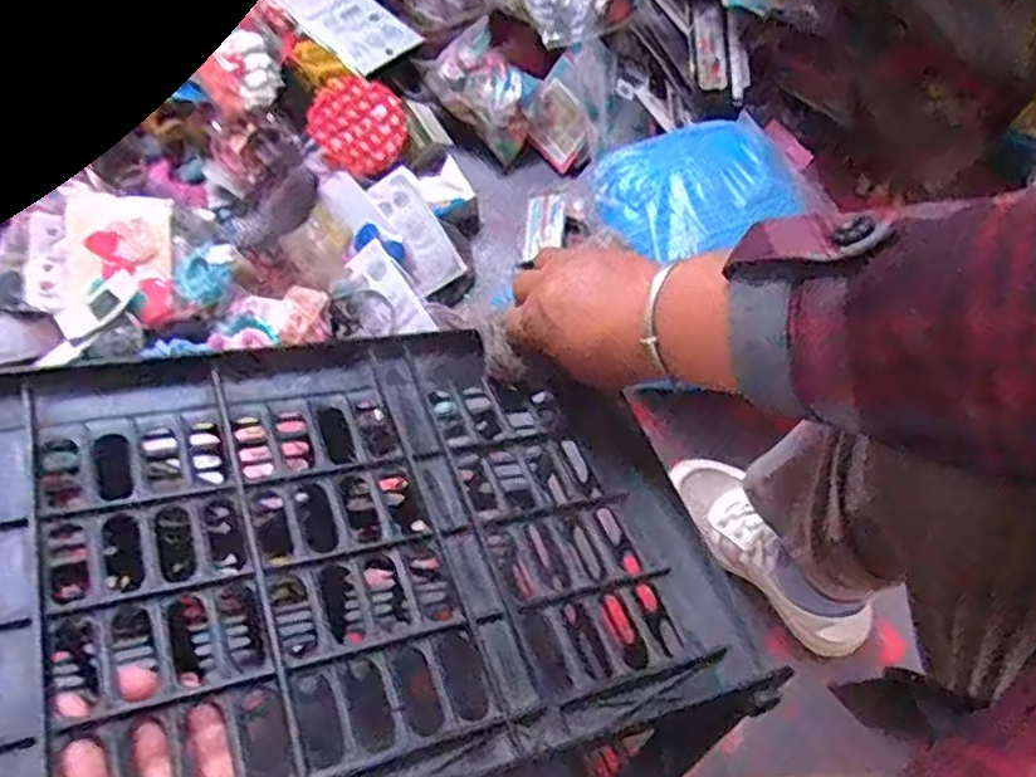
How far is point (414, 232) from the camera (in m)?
0.811
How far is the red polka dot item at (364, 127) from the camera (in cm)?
80.6
